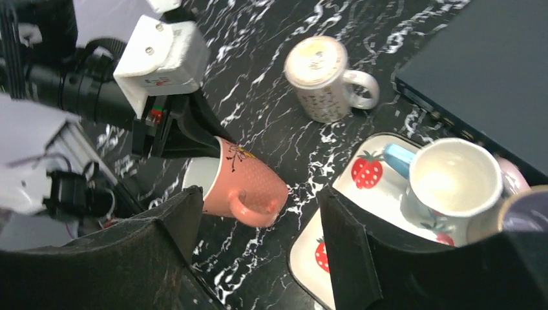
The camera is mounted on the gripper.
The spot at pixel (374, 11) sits 51 cm from the camera.
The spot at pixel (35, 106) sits 66 cm from the camera.
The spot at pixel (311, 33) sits 55 cm from the camera.
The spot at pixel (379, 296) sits 7 cm from the camera.
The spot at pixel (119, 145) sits 64 cm from the camera.
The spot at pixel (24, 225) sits 66 cm from the camera.
